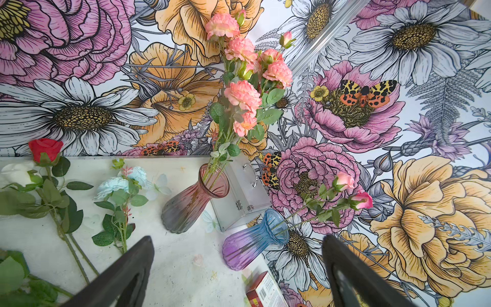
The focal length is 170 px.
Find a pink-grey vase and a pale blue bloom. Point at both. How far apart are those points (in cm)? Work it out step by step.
Pink-grey vase: pixel (183, 209), depth ≈ 48.1 cm
Pale blue bloom: pixel (115, 183), depth ≈ 43.4 cm
Gap in the image plane ≈ 17.3 cm
Depth gap = 48.1 - 43.4 = 4.7 cm
Total distance = √(gap in the image plane² + depth gap²) = √(17.3² + 4.7²) = 17.9 cm
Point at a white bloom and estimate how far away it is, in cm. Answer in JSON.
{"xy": [57, 112], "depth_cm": 37.3}
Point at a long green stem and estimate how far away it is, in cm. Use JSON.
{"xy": [60, 290], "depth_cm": 31.2}
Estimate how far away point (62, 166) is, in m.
0.42
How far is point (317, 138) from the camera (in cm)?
67.8
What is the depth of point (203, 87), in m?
0.55
